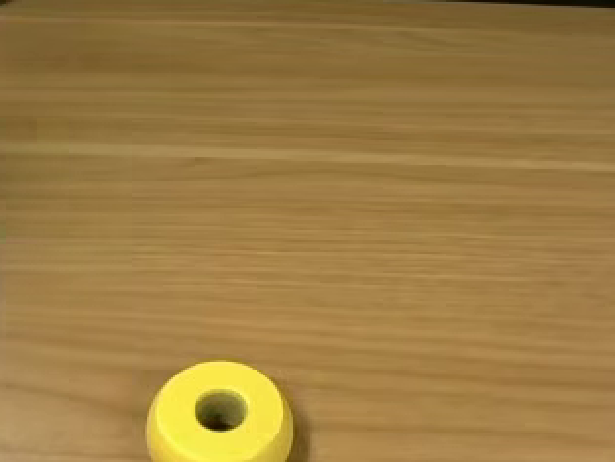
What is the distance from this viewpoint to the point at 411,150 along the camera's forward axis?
428mm

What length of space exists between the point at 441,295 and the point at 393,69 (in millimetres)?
215

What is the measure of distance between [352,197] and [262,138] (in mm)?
71

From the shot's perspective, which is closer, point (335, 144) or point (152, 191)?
point (152, 191)

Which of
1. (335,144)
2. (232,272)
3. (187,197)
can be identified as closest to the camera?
(232,272)

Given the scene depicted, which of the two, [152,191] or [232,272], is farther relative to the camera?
[152,191]

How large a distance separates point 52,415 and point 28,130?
20.3 cm

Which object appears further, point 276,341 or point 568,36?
point 568,36

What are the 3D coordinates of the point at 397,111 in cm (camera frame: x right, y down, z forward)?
(5.3, -7.2, 46.1)

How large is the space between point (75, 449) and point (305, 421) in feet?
0.27

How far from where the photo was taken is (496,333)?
32.1 centimetres

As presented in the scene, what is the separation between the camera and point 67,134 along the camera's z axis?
419 mm

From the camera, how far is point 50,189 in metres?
0.38

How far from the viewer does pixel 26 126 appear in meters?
0.42

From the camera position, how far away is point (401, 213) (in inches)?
15.02

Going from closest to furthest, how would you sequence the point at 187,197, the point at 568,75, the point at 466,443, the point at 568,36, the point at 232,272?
the point at 466,443 < the point at 232,272 < the point at 187,197 < the point at 568,75 < the point at 568,36

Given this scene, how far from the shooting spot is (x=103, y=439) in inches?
10.41

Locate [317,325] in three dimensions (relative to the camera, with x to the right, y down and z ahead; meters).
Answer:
(0.004, 0.039, 0.316)

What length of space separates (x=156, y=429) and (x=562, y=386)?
0.16 meters

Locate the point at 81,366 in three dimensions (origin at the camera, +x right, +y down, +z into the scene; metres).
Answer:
(-0.087, 0.052, 0.289)

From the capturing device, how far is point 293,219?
0.37 m

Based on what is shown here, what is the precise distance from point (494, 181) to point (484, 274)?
0.250ft

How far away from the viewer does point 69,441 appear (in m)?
0.26
